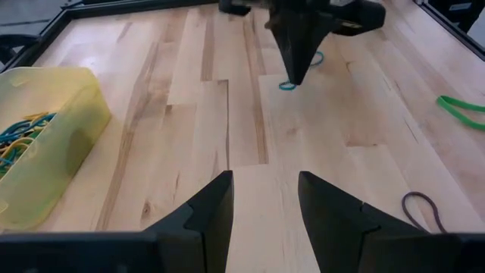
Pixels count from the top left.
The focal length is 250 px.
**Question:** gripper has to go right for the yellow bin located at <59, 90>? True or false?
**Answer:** False

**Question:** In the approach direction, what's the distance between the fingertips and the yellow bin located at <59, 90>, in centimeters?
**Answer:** 22.7 centimeters

